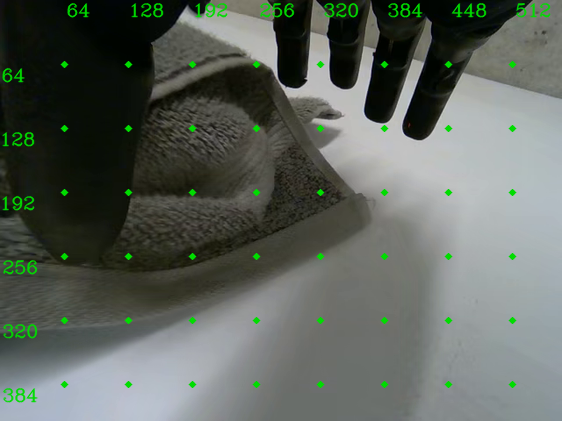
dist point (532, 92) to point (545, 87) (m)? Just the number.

0.020

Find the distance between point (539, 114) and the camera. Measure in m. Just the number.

0.454

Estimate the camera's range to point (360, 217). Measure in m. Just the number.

0.277

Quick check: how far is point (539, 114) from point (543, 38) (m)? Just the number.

0.136

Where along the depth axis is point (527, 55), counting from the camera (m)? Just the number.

0.516

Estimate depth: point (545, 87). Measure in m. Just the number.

0.518

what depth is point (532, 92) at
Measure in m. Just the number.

0.520

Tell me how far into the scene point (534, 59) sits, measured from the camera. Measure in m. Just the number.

0.513

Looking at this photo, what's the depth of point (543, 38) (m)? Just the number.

0.498

